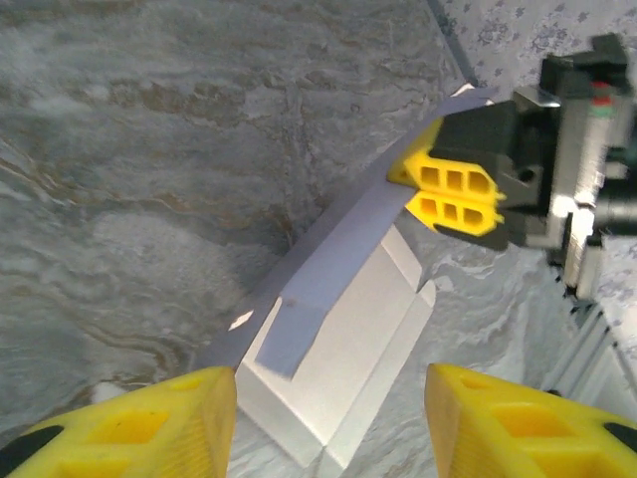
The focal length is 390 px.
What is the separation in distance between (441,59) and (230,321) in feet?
1.608

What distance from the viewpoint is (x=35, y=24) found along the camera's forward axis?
0.988 feet

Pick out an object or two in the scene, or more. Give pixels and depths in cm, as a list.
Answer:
- base panel (348, 339): 38.5 cm

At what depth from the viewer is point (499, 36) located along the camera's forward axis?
60.7cm

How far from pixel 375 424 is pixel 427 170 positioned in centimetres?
28.5

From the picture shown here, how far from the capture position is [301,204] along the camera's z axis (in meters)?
0.391

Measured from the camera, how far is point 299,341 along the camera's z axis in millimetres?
152

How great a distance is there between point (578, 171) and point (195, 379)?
148 mm

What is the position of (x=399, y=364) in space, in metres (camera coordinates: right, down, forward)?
(0.080, 0.132, 0.411)

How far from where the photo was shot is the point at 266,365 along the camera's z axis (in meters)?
0.152

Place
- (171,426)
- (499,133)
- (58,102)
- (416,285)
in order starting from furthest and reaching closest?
(416,285) → (58,102) → (499,133) → (171,426)

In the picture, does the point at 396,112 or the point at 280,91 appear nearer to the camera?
the point at 280,91

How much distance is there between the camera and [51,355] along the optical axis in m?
0.261

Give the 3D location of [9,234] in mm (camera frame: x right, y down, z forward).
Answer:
(-214, -3, 263)

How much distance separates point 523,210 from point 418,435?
0.319 meters

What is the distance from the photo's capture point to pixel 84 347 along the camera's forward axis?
0.271m

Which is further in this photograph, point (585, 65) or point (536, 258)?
point (536, 258)

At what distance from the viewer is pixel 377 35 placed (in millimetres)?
514
